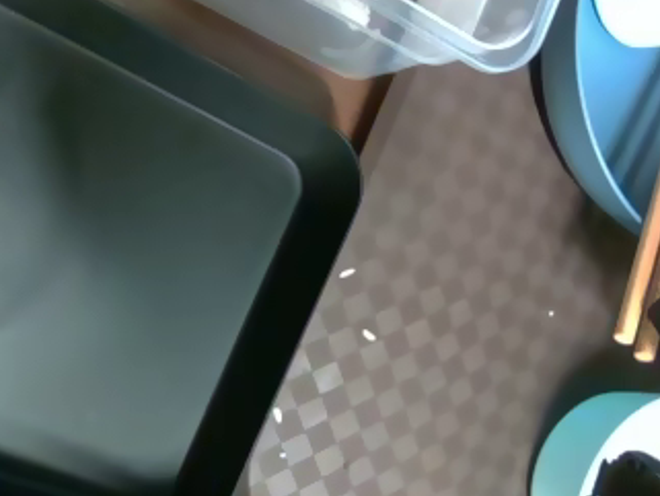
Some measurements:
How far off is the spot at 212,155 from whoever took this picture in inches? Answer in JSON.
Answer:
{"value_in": 11.0}
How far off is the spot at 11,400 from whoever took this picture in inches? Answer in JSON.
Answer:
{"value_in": 9.9}
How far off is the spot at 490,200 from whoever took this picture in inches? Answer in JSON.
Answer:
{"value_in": 13.3}
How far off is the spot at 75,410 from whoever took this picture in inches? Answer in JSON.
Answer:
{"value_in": 10.3}
